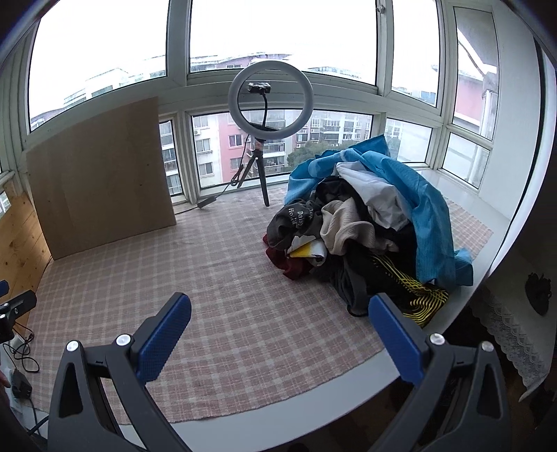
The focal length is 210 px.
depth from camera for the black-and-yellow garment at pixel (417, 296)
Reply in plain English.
The depth is 13.6 inches.

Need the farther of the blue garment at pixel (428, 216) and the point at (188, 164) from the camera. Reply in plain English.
The point at (188, 164) is the more distant one.

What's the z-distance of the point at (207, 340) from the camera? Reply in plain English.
Maybe 13.4 inches.

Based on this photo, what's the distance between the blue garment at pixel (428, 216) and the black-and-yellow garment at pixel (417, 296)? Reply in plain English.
Best guess: 6.4 inches.

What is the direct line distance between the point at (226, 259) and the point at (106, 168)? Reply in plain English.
They're about 18.0 inches apart.

